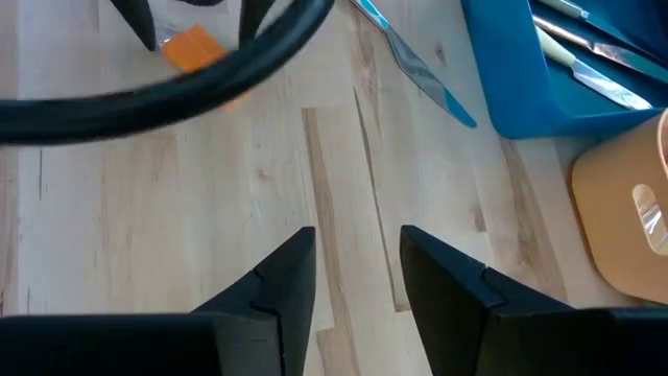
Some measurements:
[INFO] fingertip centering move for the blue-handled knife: 54 millimetres to the right and 51 millimetres up
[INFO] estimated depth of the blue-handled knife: 281 millimetres
